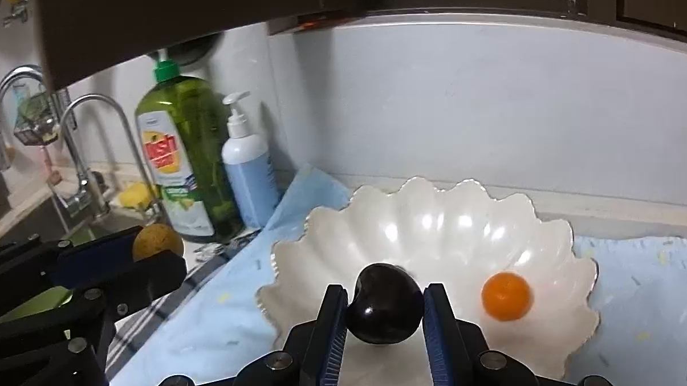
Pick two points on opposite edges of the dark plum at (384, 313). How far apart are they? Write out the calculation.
Actual span ≈ 2.8 cm
Opposite edges: (374, 344), (400, 267)
Span in the image = √((400 - 374)² + (344 - 267)²) = 81 px
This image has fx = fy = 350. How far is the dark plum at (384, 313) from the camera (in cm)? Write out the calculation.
Depth = focal length · actual span / span in the image = 350 · 2.8 / 81 = 12.1 cm
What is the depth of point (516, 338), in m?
0.270
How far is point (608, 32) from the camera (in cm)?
28.0
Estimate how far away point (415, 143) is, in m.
0.399
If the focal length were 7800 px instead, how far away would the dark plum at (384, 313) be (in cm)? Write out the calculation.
Depth = focal length · actual span / span in the image = 7800 · 2.8 / 81 = 269.6 cm
